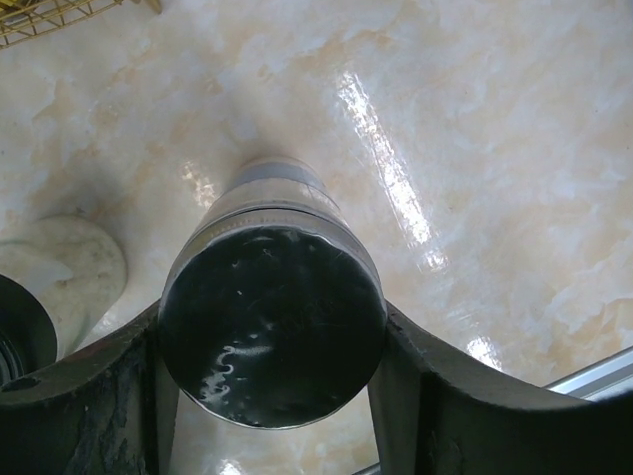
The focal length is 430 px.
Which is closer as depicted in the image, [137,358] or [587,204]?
[137,358]

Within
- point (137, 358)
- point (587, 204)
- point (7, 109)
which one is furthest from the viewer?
point (587, 204)

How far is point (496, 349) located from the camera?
0.288 m

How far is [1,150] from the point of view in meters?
0.226

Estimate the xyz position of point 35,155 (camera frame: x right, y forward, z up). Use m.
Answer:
(-0.156, 0.228, 0.046)

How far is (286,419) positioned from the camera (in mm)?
112

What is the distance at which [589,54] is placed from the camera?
241 mm

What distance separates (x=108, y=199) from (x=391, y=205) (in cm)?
16.3

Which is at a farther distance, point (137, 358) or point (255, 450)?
point (255, 450)

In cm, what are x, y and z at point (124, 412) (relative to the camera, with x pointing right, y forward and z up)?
(-3.9, 8.5, -3.6)

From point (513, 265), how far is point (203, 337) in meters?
0.224

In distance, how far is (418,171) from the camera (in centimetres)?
25.1

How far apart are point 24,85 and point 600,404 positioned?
0.889 ft

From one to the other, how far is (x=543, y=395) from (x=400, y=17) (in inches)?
8.28

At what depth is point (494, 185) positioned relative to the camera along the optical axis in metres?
0.257

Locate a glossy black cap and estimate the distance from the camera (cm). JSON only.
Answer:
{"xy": [273, 256], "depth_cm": 10.1}

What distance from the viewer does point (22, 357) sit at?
0.485 feet

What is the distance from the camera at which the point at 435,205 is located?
25.7 centimetres
